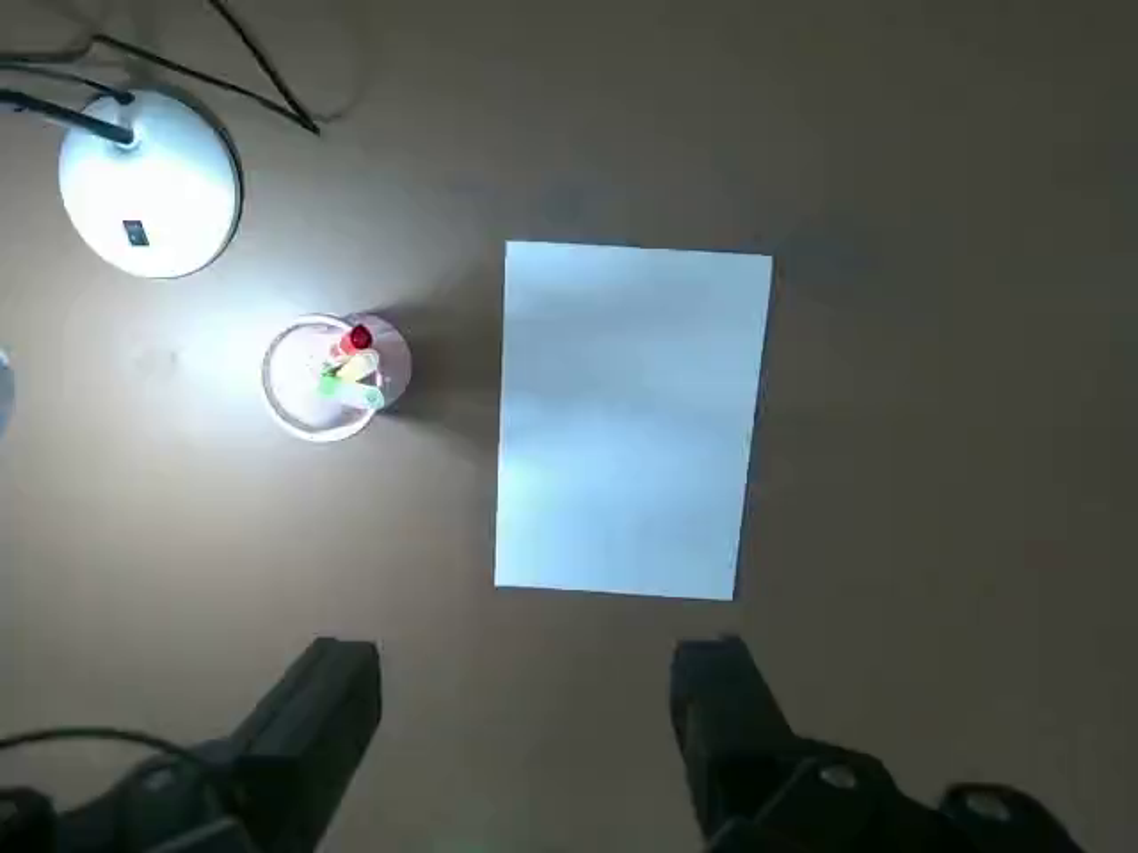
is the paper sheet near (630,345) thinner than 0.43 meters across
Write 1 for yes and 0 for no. 1
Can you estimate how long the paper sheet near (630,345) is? Maybe 29.5 centimeters.
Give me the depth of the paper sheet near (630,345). I'd say 56.2 centimeters.
